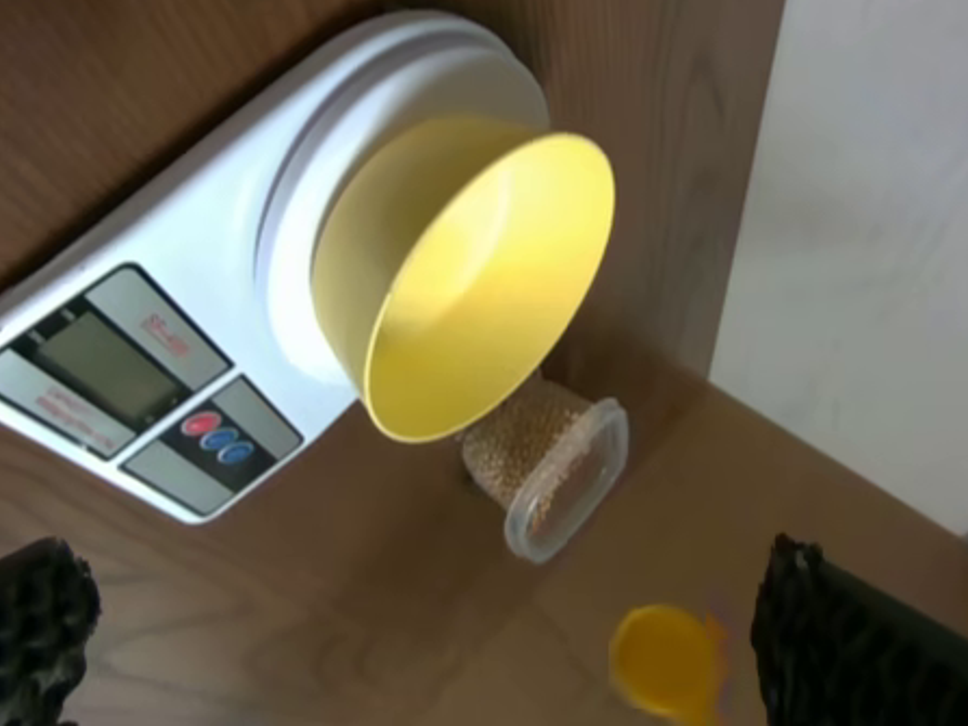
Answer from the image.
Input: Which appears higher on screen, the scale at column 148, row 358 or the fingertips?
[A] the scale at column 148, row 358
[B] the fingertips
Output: [A] the scale at column 148, row 358
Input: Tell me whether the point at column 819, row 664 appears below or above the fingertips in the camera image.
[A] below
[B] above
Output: [A] below
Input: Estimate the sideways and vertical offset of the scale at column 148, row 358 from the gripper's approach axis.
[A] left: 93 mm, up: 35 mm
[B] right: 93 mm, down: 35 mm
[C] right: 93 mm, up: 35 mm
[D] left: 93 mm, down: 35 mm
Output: [D] left: 93 mm, down: 35 mm
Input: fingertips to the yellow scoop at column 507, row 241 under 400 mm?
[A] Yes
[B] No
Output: [A] Yes
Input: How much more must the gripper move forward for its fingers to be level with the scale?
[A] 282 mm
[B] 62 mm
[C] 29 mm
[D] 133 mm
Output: [D] 133 mm
